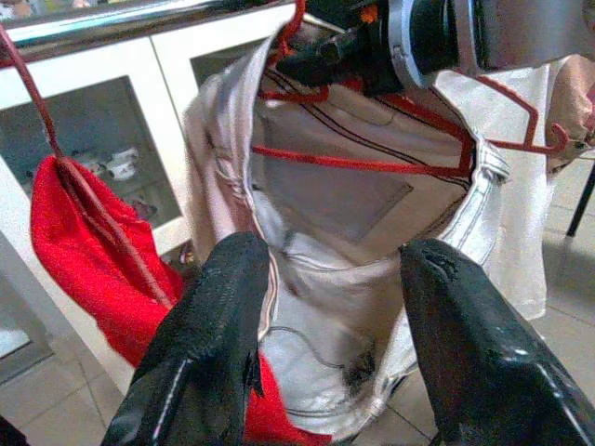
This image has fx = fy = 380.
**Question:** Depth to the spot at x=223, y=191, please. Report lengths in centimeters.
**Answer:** 34.4 centimeters.

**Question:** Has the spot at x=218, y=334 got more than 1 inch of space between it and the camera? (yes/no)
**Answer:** Yes.

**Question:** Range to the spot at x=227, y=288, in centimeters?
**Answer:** 7.1 centimeters.

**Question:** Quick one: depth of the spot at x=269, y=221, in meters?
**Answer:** 0.439 meters.

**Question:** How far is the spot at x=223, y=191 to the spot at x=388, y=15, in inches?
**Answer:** 7.8 inches.

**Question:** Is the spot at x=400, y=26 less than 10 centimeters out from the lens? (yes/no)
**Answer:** No.

